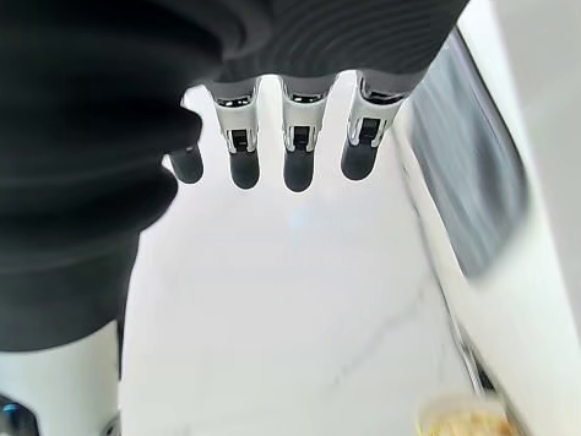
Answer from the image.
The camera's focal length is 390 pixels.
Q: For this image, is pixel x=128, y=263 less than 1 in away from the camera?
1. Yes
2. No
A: 2.
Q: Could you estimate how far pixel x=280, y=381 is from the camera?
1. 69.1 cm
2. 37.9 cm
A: 1.
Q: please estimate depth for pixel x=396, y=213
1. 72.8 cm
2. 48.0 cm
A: 1.
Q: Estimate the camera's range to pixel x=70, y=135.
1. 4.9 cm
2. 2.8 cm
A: 1.
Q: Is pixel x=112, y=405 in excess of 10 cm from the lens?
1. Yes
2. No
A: 2.
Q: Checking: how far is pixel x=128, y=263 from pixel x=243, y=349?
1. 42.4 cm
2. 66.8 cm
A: 2.
